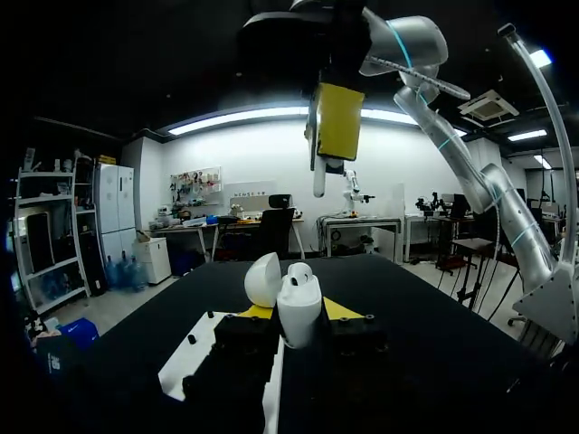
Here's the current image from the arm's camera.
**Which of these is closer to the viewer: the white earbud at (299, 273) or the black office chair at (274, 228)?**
the white earbud

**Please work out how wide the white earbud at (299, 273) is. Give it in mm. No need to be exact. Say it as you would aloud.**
sixteen millimetres

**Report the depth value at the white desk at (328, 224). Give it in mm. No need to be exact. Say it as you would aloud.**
two thousand two hundred eighty-three millimetres

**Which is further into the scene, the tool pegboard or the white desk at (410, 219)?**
the tool pegboard

